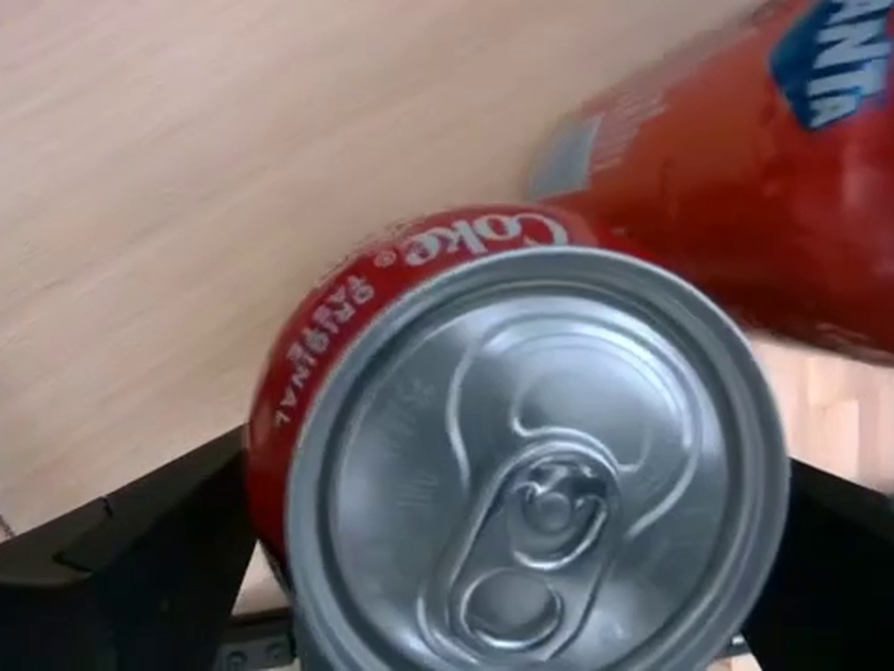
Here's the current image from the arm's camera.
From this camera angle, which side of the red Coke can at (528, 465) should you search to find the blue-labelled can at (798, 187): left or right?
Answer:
right
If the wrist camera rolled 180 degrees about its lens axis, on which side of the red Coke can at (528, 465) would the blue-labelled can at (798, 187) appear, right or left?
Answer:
left
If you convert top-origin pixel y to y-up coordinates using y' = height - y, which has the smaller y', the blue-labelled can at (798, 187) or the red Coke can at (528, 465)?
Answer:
the red Coke can
